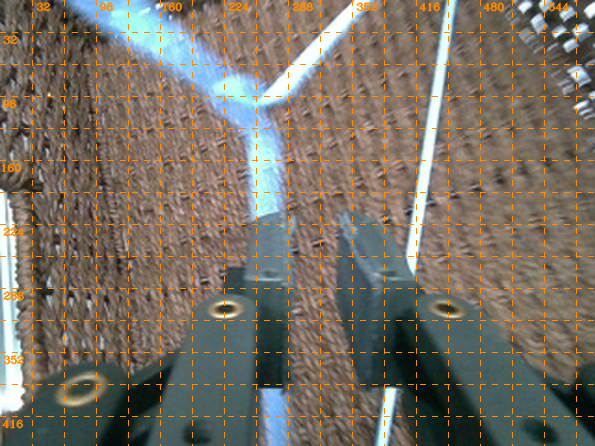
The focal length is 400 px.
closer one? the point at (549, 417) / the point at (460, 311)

point at (549, 417)

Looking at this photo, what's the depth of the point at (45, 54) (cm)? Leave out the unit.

19.5

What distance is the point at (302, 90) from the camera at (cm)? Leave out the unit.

23.0

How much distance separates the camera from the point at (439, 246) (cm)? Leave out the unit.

19.6

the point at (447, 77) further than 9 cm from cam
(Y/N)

Y

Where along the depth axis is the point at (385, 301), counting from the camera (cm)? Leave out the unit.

7.6

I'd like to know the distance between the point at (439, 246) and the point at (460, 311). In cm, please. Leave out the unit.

13.2

